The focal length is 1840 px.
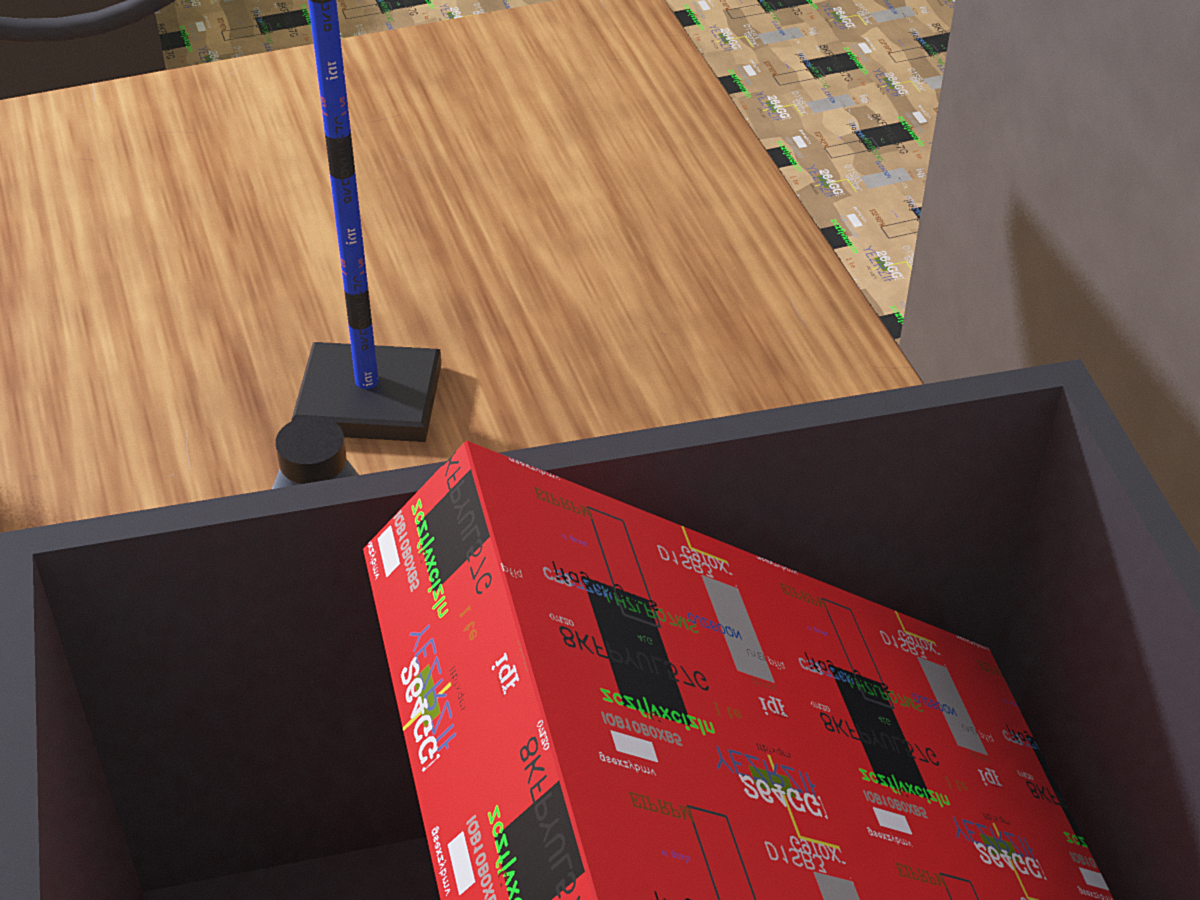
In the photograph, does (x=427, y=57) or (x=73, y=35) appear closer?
(x=73, y=35)

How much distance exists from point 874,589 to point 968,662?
4.9 centimetres

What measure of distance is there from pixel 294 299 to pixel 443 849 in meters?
0.582

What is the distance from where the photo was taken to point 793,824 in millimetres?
558

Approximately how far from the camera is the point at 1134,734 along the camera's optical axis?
0.674 metres

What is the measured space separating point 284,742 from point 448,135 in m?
0.538

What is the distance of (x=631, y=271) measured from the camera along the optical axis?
1.073 meters

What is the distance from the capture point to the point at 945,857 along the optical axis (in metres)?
0.607

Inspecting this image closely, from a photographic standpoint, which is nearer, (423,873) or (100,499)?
(423,873)

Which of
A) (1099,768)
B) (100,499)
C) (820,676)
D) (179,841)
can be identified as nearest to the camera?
(820,676)

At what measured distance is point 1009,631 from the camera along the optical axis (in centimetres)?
78.0

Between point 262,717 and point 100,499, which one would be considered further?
point 100,499

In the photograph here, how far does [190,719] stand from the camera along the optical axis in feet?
2.320

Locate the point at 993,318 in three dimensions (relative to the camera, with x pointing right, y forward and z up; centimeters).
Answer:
(31.5, 147.2, 10.5)

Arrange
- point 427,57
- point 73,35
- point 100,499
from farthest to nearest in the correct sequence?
point 427,57 → point 100,499 → point 73,35

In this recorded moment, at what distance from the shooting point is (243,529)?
0.641 meters

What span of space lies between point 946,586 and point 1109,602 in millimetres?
93

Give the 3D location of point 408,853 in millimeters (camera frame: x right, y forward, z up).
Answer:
(-83, 795, -174)

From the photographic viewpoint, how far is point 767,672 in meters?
0.610

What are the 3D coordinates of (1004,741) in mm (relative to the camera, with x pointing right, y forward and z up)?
(153, 697, -110)

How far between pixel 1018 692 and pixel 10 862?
1.395 feet

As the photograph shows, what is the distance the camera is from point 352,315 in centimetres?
94.4

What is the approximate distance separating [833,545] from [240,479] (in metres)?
0.363
